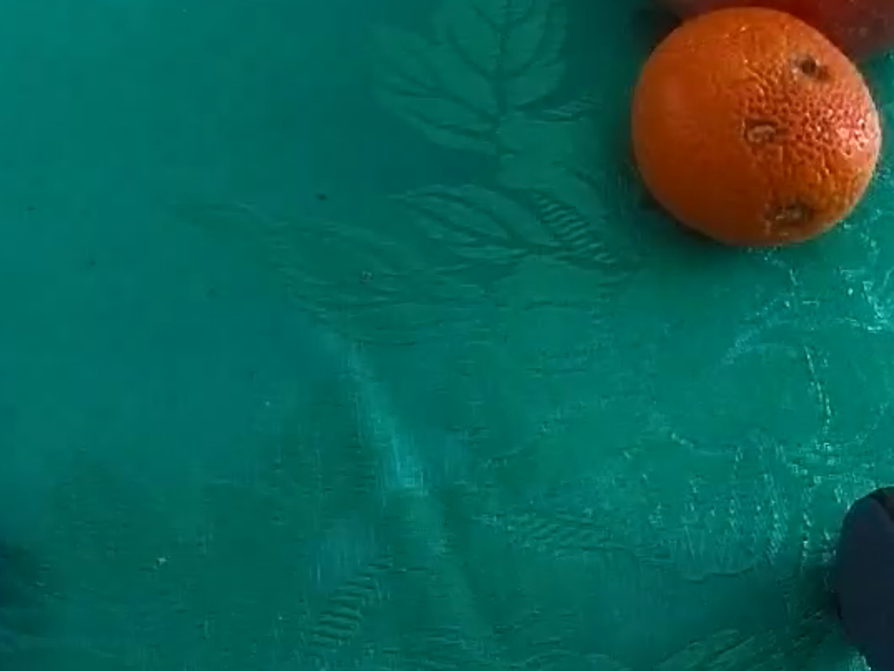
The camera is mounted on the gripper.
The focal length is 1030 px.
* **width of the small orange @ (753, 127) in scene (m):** 0.033
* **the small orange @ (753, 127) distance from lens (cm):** 12.1
